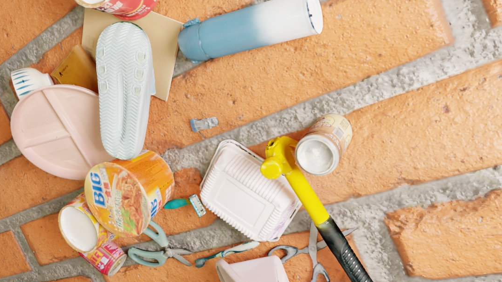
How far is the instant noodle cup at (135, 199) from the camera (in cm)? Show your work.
Edges: (84, 188), (174, 188)
Physical size ≈ 17.2 cm
Apparent size = 174 - 84 = 90 px
Focal length ≈ 430 px
Distance = focal length · physical size / apparent size = 430 · 17.2 / 90 = 82.2 cm
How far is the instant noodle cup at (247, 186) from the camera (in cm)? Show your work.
Edges: (208, 167), (290, 222)
Physical size ≈ 17.0 cm
Apparent size = √((290 - 208)² + (222 - 167)²) = 99 px
Distance = focal length · physical size / apparent size = 430 · 17.0 / 99 = 73.8 cm
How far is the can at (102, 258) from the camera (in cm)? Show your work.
Edges: (80, 252), (108, 276)
Physical size ≈ 8.3 cm
Apparent size = √((108 - 80)² + (276 - 252)²) = 37 px
Distance = focal length · physical size / apparent size = 430 · 8.3 / 37 = 96.5 cm
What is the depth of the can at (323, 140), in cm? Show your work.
Edges: (340, 114), (307, 173)
Physical size ≈ 9.5 cm
Apparent size = √((340 - 307)² + (173 - 114)²) = 68 px
Distance = focal length · physical size / apparent size = 430 · 9.5 / 68 = 60.1 cm
